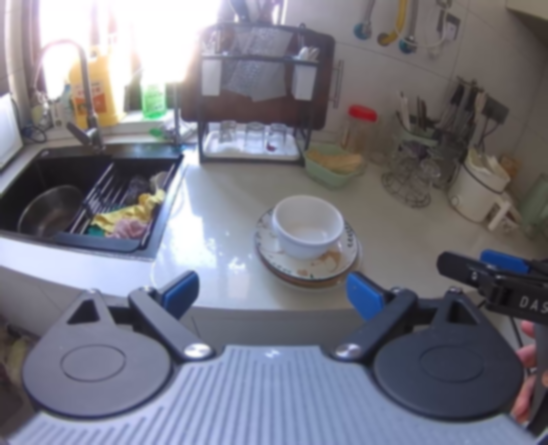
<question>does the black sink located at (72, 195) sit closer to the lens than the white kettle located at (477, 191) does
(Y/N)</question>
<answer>N</answer>
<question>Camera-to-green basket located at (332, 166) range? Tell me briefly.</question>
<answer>About 63.8 centimeters.</answer>
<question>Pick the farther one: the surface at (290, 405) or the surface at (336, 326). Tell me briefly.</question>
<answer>I'd go with the surface at (336, 326).</answer>
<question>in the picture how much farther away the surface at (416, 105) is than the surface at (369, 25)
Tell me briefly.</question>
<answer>The surface at (416, 105) is farther by 19.1 centimeters.</answer>
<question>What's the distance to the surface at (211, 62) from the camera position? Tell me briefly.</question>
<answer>Its depth is about 49.8 centimeters.</answer>
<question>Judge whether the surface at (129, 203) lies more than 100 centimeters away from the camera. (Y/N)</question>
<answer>N</answer>
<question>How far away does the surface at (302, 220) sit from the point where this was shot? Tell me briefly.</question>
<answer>48.2 centimeters or so.</answer>
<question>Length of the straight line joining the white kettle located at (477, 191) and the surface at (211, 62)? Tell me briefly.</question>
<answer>Approximately 81.0 centimeters.</answer>
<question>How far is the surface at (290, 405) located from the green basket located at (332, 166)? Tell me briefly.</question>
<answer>About 63.6 centimeters, straight-line.</answer>
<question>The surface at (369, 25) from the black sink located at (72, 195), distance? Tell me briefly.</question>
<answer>Roughly 113.1 centimeters.</answer>
